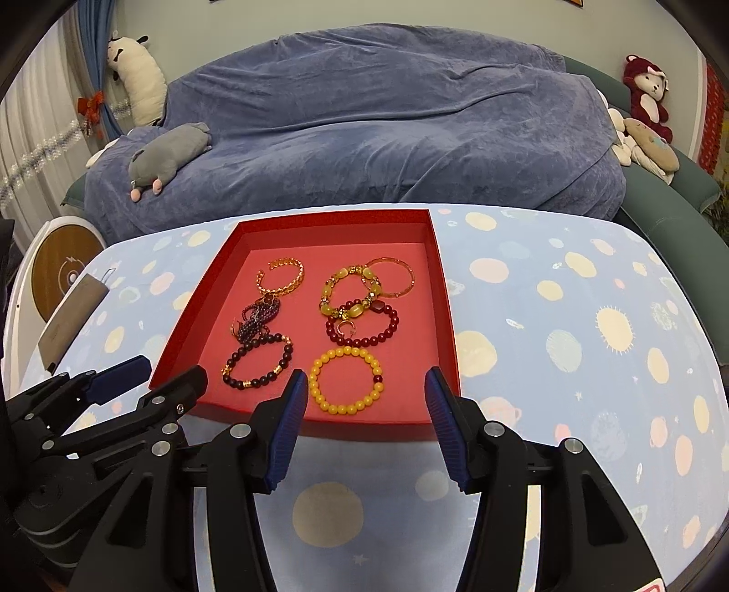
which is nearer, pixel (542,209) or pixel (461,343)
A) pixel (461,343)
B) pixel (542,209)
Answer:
A)
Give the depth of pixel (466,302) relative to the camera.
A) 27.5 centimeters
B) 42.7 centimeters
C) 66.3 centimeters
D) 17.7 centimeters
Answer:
A)
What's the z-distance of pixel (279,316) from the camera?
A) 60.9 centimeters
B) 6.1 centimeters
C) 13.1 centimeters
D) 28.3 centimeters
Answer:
D)
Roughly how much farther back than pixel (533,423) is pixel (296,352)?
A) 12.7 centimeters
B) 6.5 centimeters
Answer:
B)
